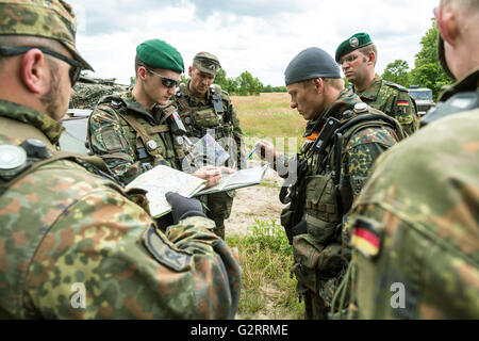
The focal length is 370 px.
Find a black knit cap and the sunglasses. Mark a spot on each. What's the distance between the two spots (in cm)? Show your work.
Black knit cap: pixel (311, 66), depth ≈ 154.9 cm
Sunglasses: pixel (165, 80), depth ≈ 165.2 cm
Offset in the image plane ≈ 63.0 cm
Depth offset = 165.2 − 154.9 = 10.3 cm
Distance = √(offset in the image plane² + depth offset²) = √(63.0² + 10.3²) = 63.8 cm
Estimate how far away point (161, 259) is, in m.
0.792
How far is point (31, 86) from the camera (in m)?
0.871
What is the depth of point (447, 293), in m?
0.608
